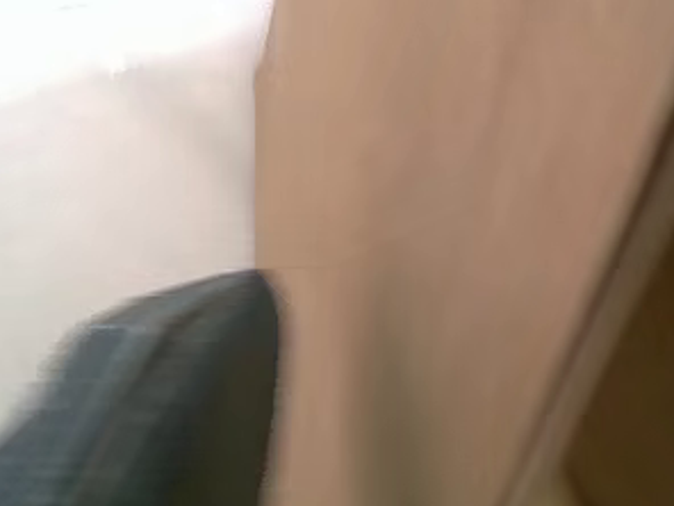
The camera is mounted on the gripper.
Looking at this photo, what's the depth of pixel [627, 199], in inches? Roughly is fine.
Roughly 2in.

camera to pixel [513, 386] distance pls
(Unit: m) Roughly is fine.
0.06m from the camera.

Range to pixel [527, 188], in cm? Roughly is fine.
Pixel [527, 188] sits about 6cm away.

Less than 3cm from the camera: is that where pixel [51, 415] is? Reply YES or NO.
NO

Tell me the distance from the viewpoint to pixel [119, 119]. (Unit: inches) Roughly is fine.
I'd estimate 10in.

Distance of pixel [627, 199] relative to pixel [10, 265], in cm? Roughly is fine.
It comes to 17cm.

